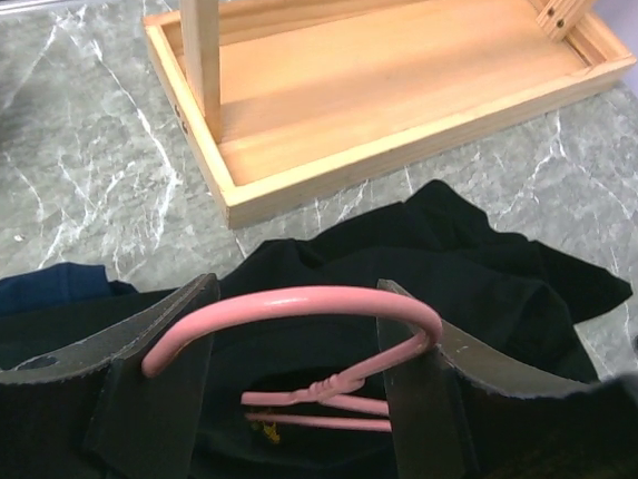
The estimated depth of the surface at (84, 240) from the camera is 394 mm.
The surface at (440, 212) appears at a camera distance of 445 mm.
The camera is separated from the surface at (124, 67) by 477 mm.
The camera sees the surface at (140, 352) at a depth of 84 mm.
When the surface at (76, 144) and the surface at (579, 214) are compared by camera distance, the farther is the surface at (579, 214).
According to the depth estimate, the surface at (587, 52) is 599 mm from the camera.
